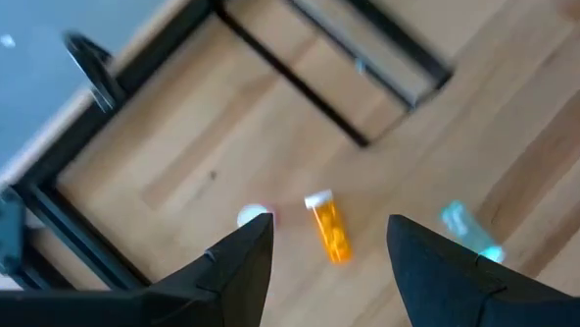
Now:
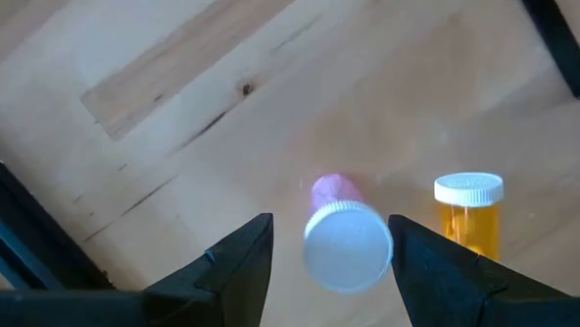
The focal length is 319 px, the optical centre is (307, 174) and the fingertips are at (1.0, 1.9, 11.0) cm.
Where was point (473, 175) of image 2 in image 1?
[323, 192]
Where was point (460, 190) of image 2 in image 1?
[311, 198]
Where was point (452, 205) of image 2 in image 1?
[314, 208]
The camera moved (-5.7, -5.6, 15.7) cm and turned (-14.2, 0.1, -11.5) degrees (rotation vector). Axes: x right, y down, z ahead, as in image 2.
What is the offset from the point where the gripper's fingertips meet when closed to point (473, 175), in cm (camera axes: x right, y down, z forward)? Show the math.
In image 1: (323, 192)
Lens distortion: small
Corrected for the turn = (323, 192) rotated by (14.2, -0.1, 11.5) degrees = (327, 116)
Disparity in x = 327 - 473 = -146 px
Pixels from centre = 327 - 307 = 20 px
Depth = (focal length × move right - pixels from centre × move ahead) / disparity = (319 × (-5.7) - 20 × 15.7) / (-146) = (-1818.3 - 314) / (-146) = -2132.3 / (-146) = 14.6 cm
Right of the camera = (x - centre x) × depth / focal length = (473 - 307) × 14.6 / 319 = 7.6 cm
Down from the camera = (y - centre y) × depth / focal length = (175 - 174) × 14.6 / 319 = 0.0 cm
From the fingertips = (right, down, depth) - fingertips = (7.6, 0.0, 14.6) - (1.0, 1.9, 11.0) = (6.6, -1.9, 3.6) cm
If I closed now, would that point be between the fingertips? no
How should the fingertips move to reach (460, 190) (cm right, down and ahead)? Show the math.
In image 1: (311, 198)
Lens distortion: small
Corrected for the turn = (311, 198) rotated by (14.2, -0.1, 11.5) degrees = (314, 119)
Disparity in x = 314 - 460 = -146 px
Pixels from centre = 314 - 307 = 7 px
Depth = (focal length × move right - pixels from centre × move ahead) / disparity = (319 × (-5.7) - 7 × 15.7) / (-146) = (-1818.3 - 109.9) / (-146) = -1928.2 / (-146) = 13.2 cm
Right of the camera = (x - centre x) × depth / focal length = (460 - 307) × 13.2 / 319 = 6.3 cm
Down from the camera = (y - centre y) × depth / focal length = (190 - 174) × 13.2 / 319 = 0.7 cm
From the fingertips = (right, down, depth) - fingertips = (6.3, 0.7, 13.2) - (1.0, 1.9, 11.0) = (5.3, -1.2, 2.2) cm
If I closed now, would that point be between the fingertips? no
